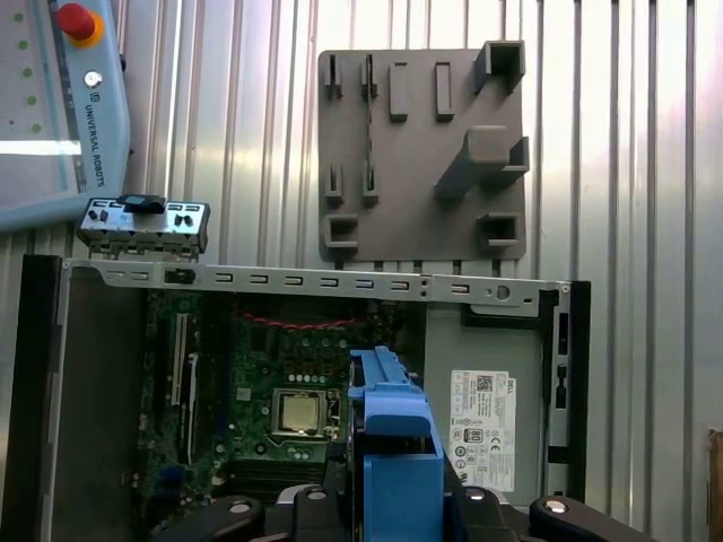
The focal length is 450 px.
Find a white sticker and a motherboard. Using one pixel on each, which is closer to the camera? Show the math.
White sticker: at (486, 412), depth ≈ 28.9 cm
Motherboard: at (284, 395), depth ≈ 42.3 cm
Comparison: 28.9 < 42.3
Closer: white sticker
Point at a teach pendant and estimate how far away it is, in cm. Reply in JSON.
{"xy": [57, 102], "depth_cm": 42.5}
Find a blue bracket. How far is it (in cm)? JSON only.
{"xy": [395, 442], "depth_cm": 12.0}
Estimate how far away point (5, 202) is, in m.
0.423
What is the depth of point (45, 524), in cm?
27.5
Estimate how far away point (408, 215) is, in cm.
44.7
